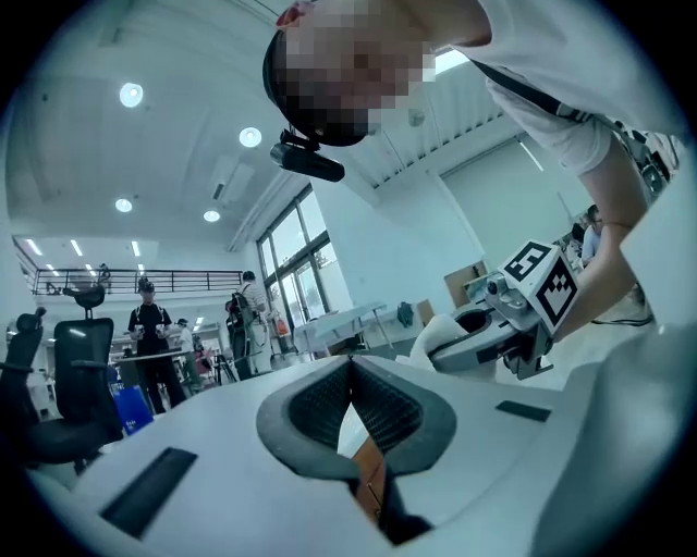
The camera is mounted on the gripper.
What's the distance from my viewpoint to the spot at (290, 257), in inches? Roughly 188.1 inches from the viewpoint.
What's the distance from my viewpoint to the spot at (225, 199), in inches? Roughly 170.0 inches from the viewpoint.
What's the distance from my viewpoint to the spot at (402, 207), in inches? Roughly 108.1 inches from the viewpoint.
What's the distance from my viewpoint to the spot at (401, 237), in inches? Roughly 109.1 inches from the viewpoint.
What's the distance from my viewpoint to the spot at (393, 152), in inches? Roughly 85.5 inches from the viewpoint.
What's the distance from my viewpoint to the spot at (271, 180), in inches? Roughly 173.3 inches from the viewpoint.
